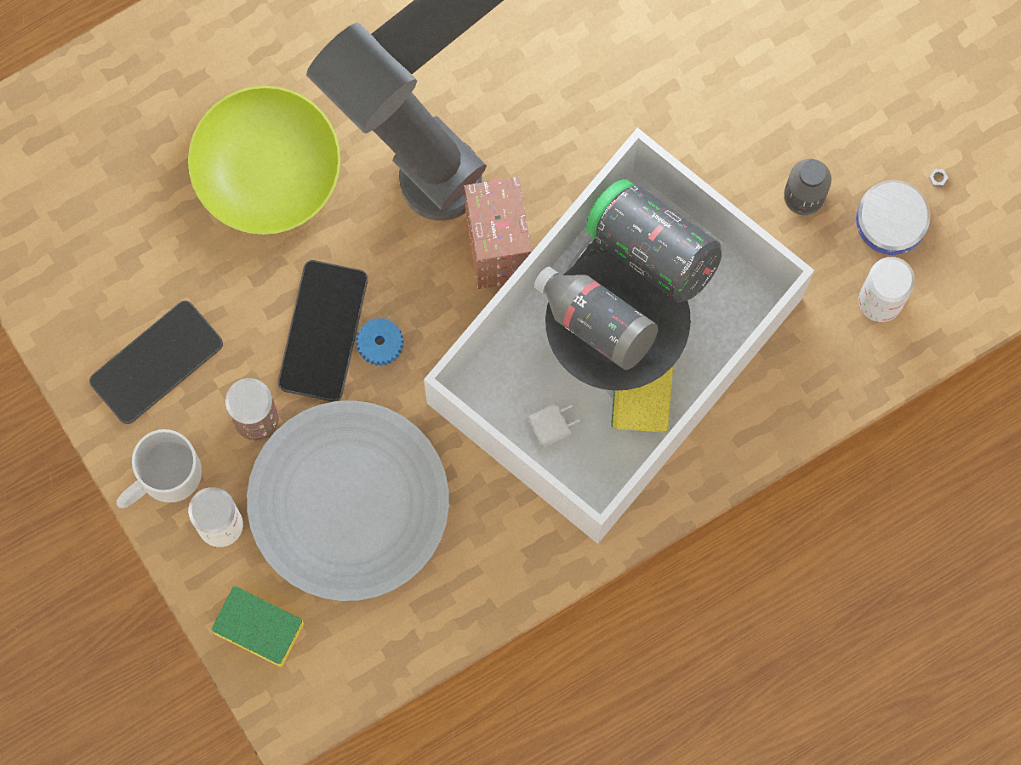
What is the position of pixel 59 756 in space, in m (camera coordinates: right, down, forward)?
(-0.615, 0.509, 5.096)

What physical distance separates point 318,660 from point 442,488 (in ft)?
0.807

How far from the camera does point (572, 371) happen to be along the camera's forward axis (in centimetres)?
429.6

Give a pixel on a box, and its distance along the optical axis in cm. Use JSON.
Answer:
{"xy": [496, 229], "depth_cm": 425.6}

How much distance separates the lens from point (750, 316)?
14.466 ft

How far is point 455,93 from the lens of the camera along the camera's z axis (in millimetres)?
4457

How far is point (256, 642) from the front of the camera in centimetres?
430.9

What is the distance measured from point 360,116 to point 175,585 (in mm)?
888

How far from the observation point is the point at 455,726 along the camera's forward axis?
510.4 cm

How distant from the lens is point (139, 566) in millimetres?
5140

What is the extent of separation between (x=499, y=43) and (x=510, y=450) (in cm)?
54.4

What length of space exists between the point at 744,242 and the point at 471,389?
363mm

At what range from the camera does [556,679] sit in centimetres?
511.4

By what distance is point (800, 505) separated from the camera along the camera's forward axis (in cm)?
515.5

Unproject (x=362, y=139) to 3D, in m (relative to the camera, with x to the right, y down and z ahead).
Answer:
(-0.175, -0.289, 4.447)
